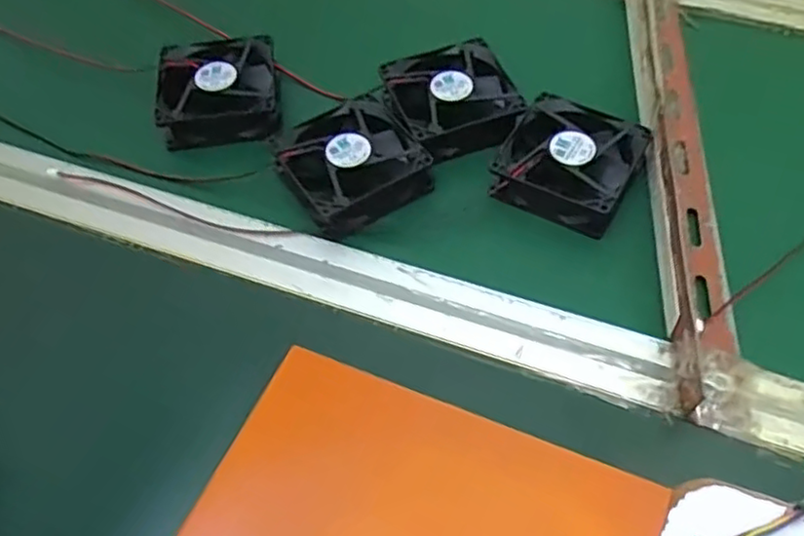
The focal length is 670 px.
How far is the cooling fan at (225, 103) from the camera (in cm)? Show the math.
Opposite edges: (155, 92), (280, 92)
Actual span ≈ 8.7 cm
Span in pixels = 280 - 155 = 125 px
Depth = focal length · actual span / span in pixels = 670 · 8.7 / 125 = 46.6 cm
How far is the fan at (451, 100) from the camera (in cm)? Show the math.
Opposite edges: (397, 118), (514, 84)
Actual span ≈ 8.3 cm
Span in pixels = √((514 - 397)² + (118 - 84)²) = 122 px
Depth = focal length · actual span / span in pixels = 670 · 8.3 / 122 = 45.6 cm
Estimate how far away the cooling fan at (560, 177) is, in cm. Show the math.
Opposite edges: (507, 137), (629, 187)
Actual span ≈ 8.4 cm
Span in pixels = √((629 - 507)² + (187 - 137)²) = 132 px
Depth = focal length · actual span / span in pixels = 670 · 8.4 / 132 = 42.6 cm
